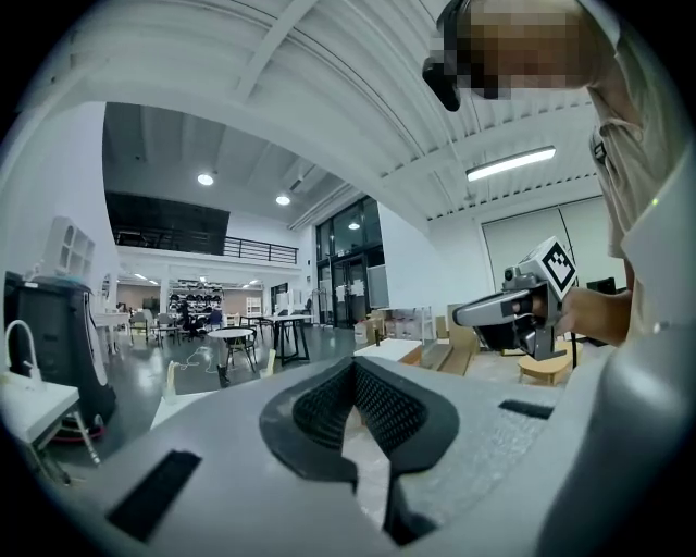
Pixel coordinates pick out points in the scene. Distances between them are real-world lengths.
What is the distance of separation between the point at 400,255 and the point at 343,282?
8.665 ft

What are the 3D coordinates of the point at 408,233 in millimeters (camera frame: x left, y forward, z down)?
(-1486, 3900, -1080)

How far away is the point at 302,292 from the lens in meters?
7.281

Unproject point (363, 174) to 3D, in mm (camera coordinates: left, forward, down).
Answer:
(-179, 1785, -1227)

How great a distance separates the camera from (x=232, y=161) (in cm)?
454.9

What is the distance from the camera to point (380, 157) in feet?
5.612

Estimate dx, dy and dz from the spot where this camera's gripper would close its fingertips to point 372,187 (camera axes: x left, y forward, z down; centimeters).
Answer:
(-30.0, 186.9, -121.5)

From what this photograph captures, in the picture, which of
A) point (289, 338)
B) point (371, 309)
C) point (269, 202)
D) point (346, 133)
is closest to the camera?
point (346, 133)

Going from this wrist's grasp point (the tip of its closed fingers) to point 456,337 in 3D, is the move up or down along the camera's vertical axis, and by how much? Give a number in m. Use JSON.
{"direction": "down", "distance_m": 1.210}

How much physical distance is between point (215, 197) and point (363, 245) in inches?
245.19

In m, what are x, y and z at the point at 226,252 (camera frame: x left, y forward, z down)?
(4.909, 5.678, -0.946)

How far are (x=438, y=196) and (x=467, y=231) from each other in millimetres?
1108

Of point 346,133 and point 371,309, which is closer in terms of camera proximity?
point 346,133

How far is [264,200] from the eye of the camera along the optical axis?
6.605 m

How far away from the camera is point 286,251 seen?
7450 millimetres

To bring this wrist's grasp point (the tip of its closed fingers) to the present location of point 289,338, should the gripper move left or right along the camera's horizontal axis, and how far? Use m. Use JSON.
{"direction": "left", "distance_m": 1.625}

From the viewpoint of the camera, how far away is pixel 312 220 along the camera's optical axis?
22.431 ft

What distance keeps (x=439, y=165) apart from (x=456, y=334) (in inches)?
120.28

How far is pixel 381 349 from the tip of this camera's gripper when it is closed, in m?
1.577

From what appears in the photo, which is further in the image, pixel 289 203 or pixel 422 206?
pixel 289 203

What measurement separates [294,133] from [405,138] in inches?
45.82

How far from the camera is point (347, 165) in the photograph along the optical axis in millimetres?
1580

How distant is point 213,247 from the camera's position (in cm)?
537.0

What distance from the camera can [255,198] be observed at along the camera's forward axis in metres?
6.297

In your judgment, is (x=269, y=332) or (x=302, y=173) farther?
(x=269, y=332)

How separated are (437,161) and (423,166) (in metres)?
0.184

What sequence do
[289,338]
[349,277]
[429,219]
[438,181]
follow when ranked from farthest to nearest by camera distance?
[349,277], [289,338], [429,219], [438,181]
